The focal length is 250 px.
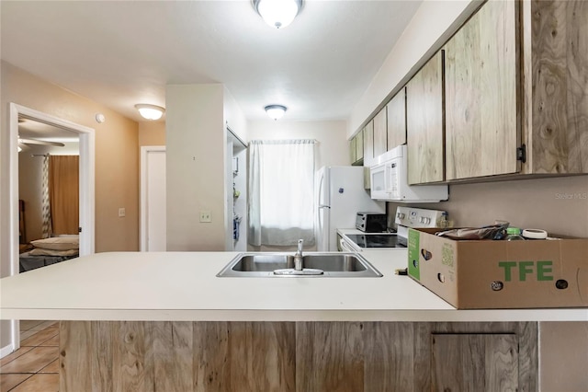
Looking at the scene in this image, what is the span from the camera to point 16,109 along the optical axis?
2.17 meters

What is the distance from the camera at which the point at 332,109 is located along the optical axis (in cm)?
341

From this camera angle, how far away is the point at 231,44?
6.24ft

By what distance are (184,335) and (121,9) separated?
6.09ft

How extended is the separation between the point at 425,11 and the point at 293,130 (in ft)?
8.61

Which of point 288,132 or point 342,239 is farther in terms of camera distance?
point 288,132

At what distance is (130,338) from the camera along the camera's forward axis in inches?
41.4

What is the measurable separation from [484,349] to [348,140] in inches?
130

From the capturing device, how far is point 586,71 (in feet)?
2.90

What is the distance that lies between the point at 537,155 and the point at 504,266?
41 cm

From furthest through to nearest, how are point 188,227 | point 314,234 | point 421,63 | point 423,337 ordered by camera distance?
point 314,234, point 188,227, point 421,63, point 423,337

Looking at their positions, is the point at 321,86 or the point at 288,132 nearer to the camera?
the point at 321,86

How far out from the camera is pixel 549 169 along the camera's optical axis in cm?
88

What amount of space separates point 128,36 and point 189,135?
93cm

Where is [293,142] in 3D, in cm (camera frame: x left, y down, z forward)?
(1, -83, 392)

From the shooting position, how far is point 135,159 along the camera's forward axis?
3.86 metres

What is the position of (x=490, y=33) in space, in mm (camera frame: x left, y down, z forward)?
(-795, -657, 1033)

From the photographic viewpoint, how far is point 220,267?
4.48 ft

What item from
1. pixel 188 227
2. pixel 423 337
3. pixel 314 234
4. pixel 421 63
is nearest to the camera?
pixel 423 337

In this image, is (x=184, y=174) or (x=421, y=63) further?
(x=184, y=174)

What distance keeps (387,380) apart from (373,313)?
37 cm

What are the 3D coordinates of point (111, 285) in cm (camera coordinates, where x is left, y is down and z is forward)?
(77, 38, 107)

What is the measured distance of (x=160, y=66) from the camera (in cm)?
221
